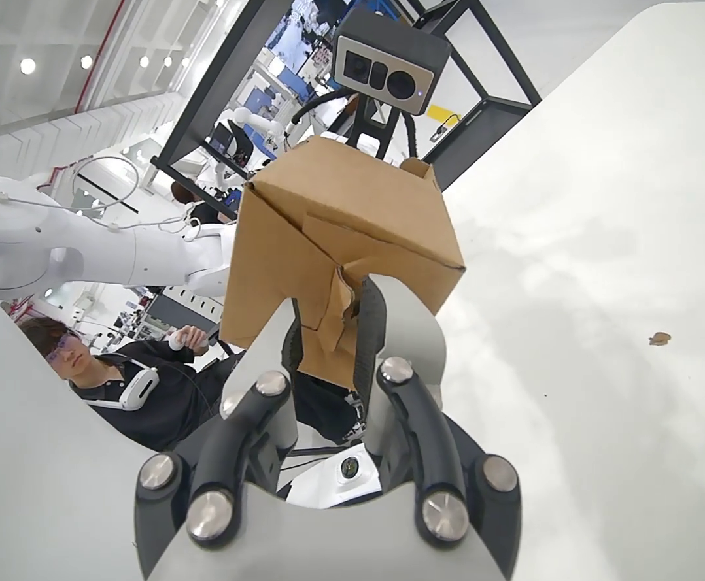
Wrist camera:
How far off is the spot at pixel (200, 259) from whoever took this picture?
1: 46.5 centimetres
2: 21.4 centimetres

1

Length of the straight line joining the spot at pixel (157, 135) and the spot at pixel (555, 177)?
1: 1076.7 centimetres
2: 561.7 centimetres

2

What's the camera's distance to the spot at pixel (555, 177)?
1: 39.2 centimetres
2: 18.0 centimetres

1

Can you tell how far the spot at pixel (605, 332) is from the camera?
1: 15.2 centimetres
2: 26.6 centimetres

2

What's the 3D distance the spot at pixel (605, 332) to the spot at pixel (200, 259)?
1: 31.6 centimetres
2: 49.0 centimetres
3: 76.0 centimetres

2

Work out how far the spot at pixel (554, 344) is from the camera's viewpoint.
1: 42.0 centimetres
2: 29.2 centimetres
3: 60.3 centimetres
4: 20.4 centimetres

2

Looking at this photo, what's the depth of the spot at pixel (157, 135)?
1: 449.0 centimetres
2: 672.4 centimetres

1

